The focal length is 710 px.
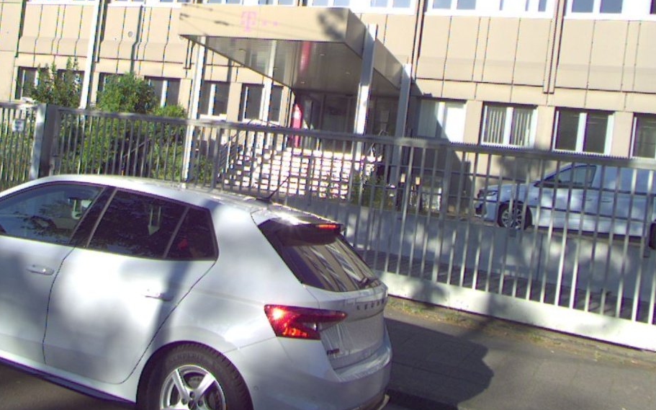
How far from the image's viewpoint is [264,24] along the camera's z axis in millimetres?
18183

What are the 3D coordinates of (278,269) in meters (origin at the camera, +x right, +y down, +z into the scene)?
(-0.27, 0.33, 3.83)

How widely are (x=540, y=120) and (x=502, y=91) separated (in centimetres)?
161

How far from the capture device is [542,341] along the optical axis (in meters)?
8.19

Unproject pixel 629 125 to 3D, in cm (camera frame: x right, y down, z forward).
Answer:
(978, -257, 2544)

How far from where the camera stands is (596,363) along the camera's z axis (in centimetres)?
770

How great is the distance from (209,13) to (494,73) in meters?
11.9

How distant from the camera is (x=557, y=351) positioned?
792 centimetres

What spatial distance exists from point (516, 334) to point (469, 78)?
19.5 meters

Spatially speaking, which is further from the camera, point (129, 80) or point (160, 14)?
point (160, 14)

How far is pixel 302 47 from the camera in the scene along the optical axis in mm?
18957

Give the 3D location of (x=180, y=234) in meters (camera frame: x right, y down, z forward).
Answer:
(-0.85, 0.17, 4.01)

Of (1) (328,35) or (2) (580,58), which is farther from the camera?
(2) (580,58)

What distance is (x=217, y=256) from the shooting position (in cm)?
411

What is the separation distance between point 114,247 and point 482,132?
23.9 metres

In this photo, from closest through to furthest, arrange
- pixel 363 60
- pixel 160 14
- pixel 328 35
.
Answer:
pixel 328 35 → pixel 363 60 → pixel 160 14

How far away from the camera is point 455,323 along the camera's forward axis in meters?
8.52

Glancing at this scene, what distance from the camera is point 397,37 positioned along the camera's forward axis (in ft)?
90.2

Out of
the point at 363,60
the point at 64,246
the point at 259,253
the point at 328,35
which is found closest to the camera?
the point at 259,253

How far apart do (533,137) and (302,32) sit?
1164 centimetres

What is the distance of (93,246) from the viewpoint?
13.8 ft

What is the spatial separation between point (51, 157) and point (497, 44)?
19031 mm

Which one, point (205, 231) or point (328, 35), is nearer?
point (205, 231)
